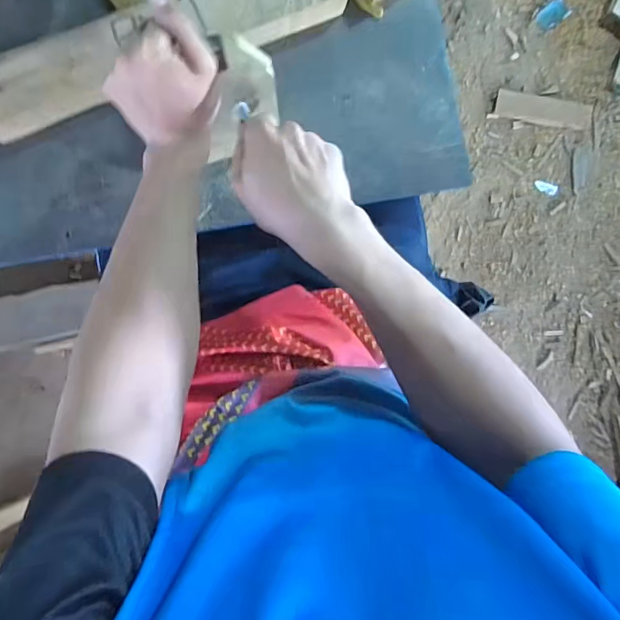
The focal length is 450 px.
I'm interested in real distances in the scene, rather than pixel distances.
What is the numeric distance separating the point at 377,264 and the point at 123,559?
0.761 feet

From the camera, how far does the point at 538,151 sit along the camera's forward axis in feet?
4.359

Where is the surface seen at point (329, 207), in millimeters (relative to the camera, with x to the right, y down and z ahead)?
(14, -76, 321)

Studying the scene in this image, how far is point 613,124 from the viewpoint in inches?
52.99

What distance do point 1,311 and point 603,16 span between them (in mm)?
1923

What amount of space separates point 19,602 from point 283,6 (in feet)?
1.707

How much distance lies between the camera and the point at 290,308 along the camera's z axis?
478 mm

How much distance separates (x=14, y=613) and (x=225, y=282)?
1.129 feet

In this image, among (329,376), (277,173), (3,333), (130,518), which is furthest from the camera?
(3,333)

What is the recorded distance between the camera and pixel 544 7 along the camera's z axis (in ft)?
4.326

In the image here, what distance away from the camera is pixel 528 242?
4.303 feet

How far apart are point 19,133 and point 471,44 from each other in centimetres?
131.8

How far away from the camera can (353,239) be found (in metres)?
0.318

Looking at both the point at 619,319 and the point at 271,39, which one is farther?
the point at 619,319

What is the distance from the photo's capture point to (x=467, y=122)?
1.298 meters

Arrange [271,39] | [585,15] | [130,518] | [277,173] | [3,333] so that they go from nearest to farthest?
[130,518], [277,173], [271,39], [3,333], [585,15]

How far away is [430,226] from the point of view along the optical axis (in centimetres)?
127.8

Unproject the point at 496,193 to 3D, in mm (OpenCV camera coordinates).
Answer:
(543, -349, 1301)

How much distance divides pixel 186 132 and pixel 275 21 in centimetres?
18.4

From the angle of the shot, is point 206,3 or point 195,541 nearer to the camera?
point 195,541

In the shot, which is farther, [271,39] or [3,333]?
[3,333]

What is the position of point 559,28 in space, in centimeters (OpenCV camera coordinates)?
(75.9, -86.4, 132.6)

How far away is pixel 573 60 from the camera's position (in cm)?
132.7
